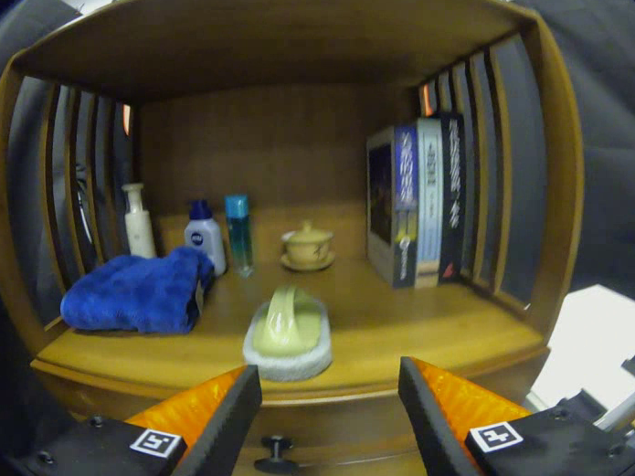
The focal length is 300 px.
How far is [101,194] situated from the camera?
396 millimetres

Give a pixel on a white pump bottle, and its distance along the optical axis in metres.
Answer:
(137, 222), 0.460 metres

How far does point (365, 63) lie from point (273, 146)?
9.53 inches

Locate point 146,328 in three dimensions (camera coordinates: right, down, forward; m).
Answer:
(-0.196, 0.115, 0.286)

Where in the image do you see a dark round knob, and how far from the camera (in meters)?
(277, 449), 0.202 meters

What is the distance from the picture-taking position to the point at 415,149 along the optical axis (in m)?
0.37

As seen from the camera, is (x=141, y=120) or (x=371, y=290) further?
(x=141, y=120)

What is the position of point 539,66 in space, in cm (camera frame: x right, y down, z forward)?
(21.9, -20.3, 18.5)

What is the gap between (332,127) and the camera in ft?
1.75

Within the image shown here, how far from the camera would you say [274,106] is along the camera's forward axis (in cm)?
51.7

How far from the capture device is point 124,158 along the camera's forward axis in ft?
1.52

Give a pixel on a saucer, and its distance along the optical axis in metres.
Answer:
(310, 267), 0.506 metres

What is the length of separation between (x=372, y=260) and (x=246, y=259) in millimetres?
228

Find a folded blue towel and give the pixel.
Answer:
(134, 295)

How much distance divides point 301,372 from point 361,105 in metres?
0.53

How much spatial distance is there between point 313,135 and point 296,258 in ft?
0.87

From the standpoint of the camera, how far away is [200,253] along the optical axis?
1.393 ft

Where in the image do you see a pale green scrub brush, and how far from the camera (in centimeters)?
[288, 334], 23.6 centimeters

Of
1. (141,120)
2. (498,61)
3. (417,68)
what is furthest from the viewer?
(141,120)

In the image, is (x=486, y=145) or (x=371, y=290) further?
(x=371, y=290)

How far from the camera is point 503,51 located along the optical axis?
0.28 metres

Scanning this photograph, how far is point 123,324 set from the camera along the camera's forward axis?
27.6cm

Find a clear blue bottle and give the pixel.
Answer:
(238, 233)
